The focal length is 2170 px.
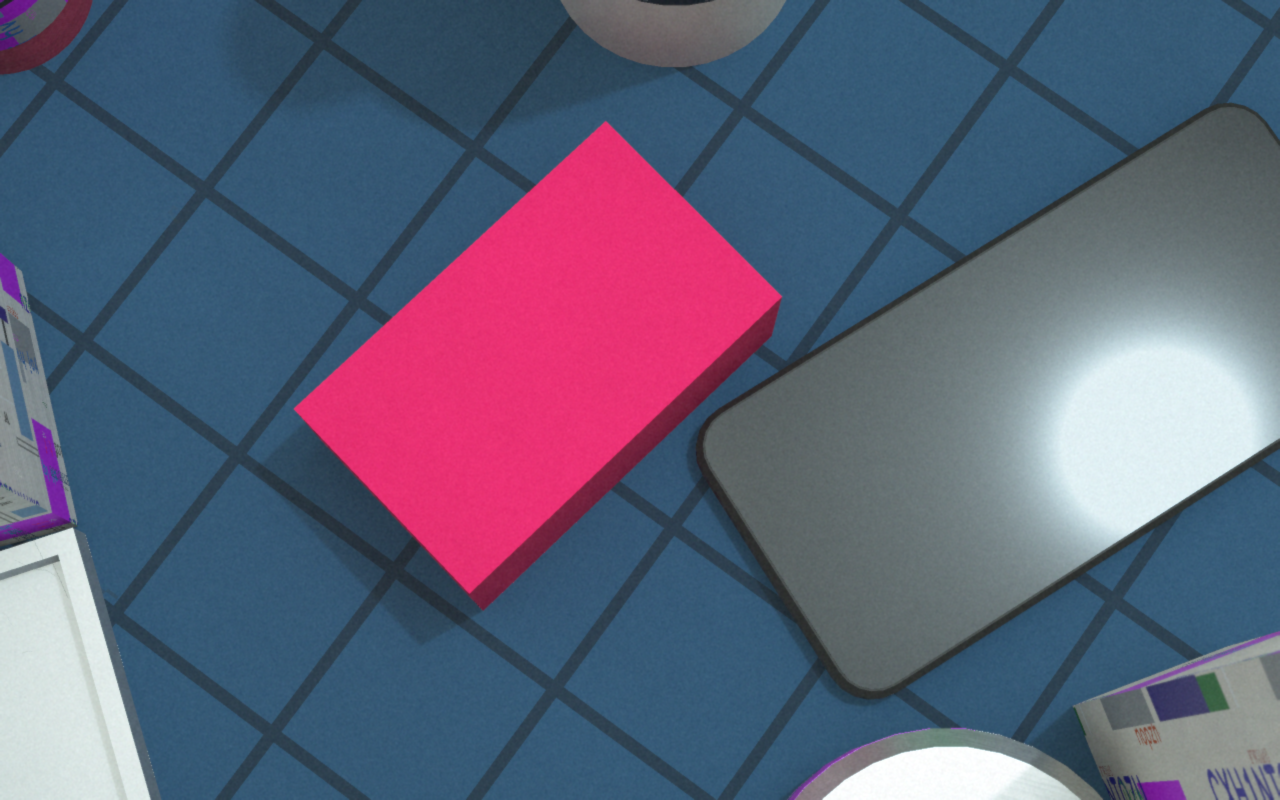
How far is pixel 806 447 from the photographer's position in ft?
1.603

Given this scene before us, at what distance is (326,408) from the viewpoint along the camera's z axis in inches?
18.09

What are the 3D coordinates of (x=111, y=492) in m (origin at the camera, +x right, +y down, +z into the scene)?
(-0.120, 0.021, 0.495)

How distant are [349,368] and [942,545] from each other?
0.137 metres

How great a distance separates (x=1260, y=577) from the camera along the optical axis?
1.611 feet

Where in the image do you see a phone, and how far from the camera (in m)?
(1018, 409), 0.490 m

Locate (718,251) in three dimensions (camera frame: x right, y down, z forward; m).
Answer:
(0.017, -0.032, 0.466)

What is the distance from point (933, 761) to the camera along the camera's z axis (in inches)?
17.68

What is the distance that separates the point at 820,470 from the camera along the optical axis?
19.20 inches

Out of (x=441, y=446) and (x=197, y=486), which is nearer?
(x=441, y=446)

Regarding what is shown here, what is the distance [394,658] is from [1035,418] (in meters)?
0.154

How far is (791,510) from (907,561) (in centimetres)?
2.8

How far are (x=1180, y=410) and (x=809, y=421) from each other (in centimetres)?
8.4

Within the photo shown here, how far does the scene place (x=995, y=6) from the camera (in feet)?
1.696

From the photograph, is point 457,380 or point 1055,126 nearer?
point 457,380

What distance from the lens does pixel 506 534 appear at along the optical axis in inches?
17.89

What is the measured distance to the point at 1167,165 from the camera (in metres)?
0.501
